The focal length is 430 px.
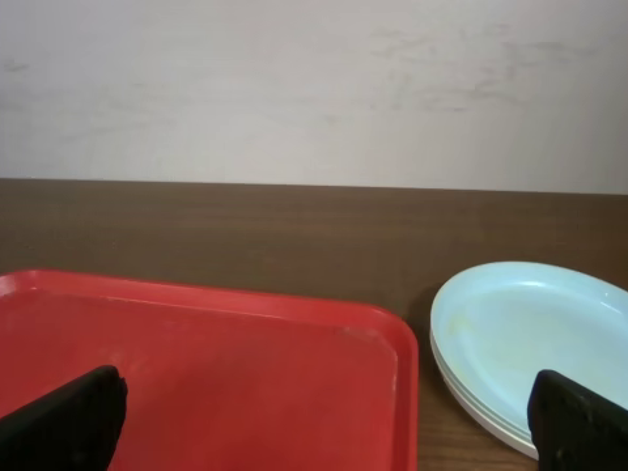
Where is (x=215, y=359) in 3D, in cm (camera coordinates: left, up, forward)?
(7.7, -9.6, 33.3)

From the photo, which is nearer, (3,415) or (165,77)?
(3,415)

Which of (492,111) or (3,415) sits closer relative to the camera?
(3,415)

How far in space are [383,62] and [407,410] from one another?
431 millimetres

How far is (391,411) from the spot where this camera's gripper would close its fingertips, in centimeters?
21.5

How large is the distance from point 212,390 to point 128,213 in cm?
34.7

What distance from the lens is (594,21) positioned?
1.596 ft

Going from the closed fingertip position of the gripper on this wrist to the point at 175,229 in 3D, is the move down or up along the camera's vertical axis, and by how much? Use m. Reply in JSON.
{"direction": "up", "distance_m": 0.042}

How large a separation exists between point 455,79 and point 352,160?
6.80 inches

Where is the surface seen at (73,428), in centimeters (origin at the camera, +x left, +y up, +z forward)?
(4.4, -3.5, 7.8)

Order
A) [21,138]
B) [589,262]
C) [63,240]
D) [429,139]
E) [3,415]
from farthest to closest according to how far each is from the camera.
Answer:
[21,138]
[429,139]
[63,240]
[589,262]
[3,415]

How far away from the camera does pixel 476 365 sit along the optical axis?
30.7 cm

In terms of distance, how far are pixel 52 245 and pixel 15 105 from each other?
0.925ft

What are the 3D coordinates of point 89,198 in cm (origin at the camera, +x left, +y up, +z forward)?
(32.4, 5.4, 61.9)

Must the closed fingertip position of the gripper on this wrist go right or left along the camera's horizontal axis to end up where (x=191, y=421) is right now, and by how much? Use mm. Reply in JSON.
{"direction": "left", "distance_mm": 84}

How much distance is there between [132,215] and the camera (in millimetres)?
568

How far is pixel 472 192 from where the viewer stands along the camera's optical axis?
1.954 feet

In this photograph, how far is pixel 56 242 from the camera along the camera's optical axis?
51.0 centimetres

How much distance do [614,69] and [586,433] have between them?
593mm

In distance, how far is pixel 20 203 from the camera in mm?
613

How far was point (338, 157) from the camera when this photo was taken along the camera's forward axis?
24.06 inches

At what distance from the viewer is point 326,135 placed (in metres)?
0.598

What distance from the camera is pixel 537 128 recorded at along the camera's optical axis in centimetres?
55.5

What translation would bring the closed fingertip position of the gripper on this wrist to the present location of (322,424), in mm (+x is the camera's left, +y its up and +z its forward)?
(-4, -90, 183)

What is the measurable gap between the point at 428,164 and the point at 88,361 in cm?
47.5

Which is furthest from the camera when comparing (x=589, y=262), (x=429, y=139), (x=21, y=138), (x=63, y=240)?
(x=21, y=138)
